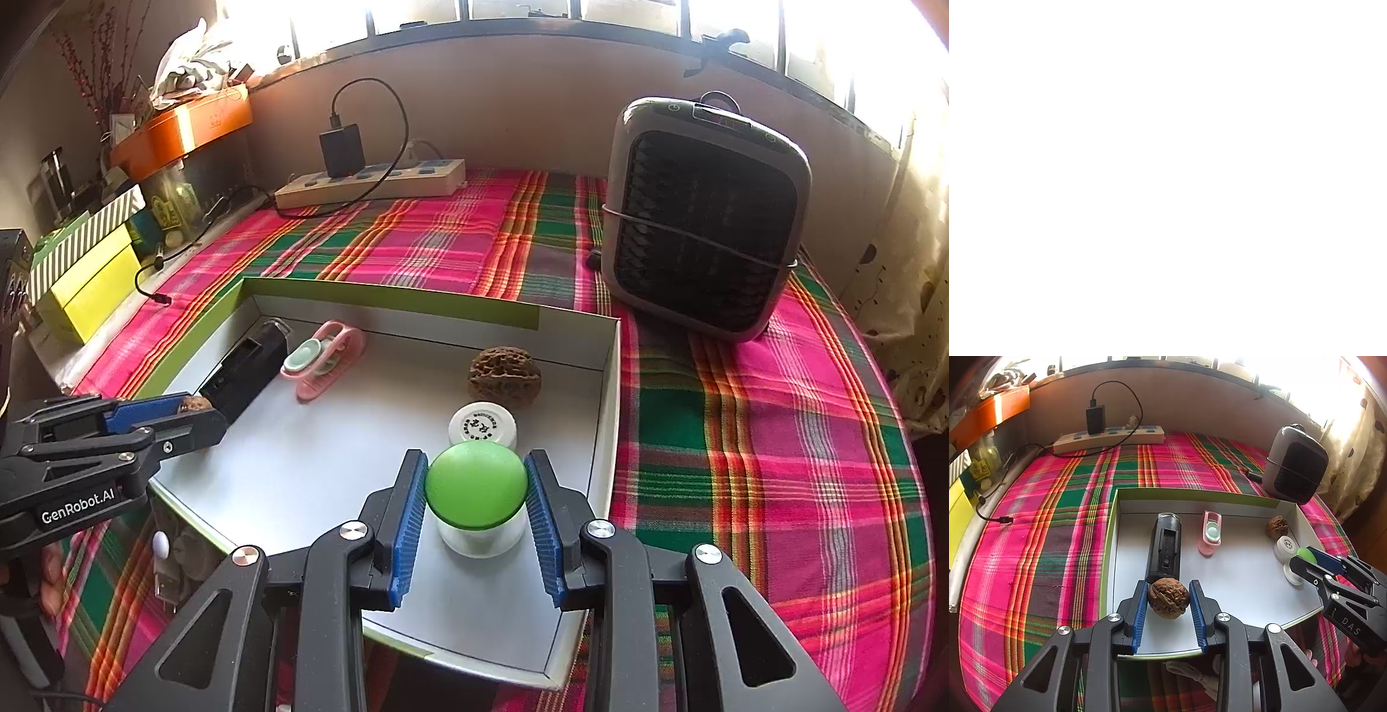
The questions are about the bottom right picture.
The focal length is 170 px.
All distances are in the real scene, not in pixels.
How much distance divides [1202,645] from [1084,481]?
25.2 cm

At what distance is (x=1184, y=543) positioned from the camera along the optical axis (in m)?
0.168

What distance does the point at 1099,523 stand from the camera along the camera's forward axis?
173 millimetres

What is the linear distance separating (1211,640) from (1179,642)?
55 millimetres

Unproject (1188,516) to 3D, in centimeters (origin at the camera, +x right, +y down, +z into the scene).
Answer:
(2.4, -2.9, 19.1)

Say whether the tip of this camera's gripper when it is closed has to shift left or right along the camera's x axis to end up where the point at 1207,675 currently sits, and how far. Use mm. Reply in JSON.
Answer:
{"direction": "right", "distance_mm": 29}

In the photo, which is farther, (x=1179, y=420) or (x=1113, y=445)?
(x=1179, y=420)

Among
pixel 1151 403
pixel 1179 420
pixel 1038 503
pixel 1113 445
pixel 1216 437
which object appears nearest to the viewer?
pixel 1038 503

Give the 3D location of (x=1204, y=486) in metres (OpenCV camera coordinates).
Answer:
(0.055, -0.081, 0.234)

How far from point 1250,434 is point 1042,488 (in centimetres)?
57.5

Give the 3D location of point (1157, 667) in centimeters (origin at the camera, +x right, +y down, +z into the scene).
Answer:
(-0.7, 9.3, 10.0)

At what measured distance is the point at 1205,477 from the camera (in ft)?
0.830

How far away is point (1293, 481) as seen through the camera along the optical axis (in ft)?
0.693

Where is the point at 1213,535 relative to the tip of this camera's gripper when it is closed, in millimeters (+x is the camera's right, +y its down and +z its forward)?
(42, -41, 19)

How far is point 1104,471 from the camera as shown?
23.8cm

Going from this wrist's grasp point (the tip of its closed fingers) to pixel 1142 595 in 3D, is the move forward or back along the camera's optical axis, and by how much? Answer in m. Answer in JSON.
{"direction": "back", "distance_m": 0.029}

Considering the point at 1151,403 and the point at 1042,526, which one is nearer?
the point at 1042,526

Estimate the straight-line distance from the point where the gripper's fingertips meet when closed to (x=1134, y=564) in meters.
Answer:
0.037

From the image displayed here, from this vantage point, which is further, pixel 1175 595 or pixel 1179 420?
pixel 1179 420

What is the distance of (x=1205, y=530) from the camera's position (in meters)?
0.153

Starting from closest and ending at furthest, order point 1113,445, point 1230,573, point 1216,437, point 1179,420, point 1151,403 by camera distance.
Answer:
point 1230,573, point 1113,445, point 1151,403, point 1179,420, point 1216,437

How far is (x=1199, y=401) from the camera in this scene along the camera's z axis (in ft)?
1.097

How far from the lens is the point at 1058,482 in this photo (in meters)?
0.215

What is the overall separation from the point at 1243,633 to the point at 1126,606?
2.54 inches

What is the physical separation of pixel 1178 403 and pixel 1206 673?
527 millimetres

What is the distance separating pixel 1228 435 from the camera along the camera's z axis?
422 mm

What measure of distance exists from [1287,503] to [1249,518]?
6.4 centimetres
